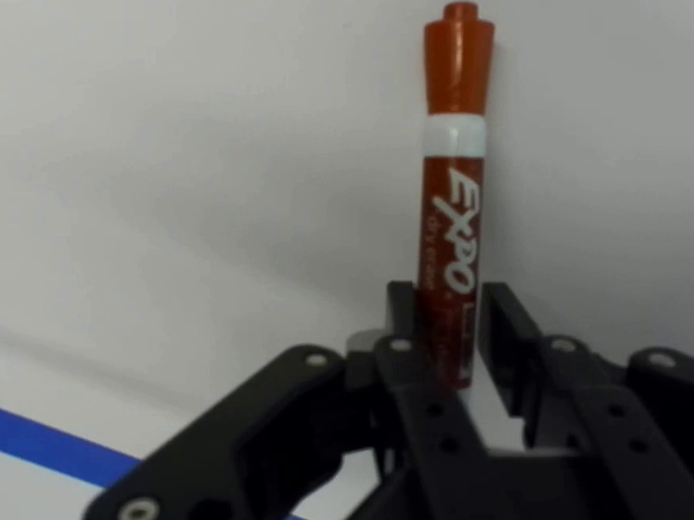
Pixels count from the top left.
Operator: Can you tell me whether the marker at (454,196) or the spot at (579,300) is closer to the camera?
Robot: The marker at (454,196), it seems.
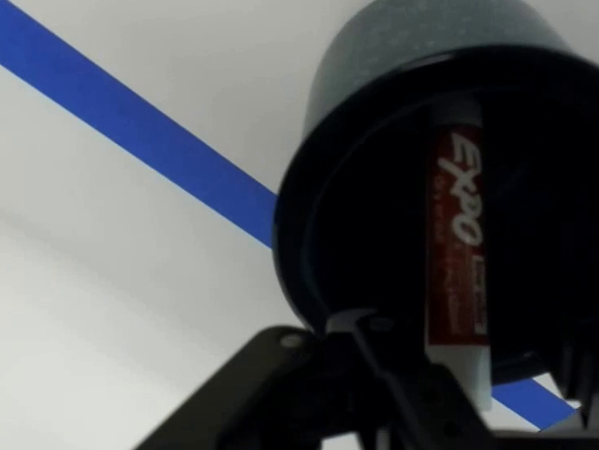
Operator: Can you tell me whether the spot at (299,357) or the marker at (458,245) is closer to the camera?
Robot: The spot at (299,357), it seems.
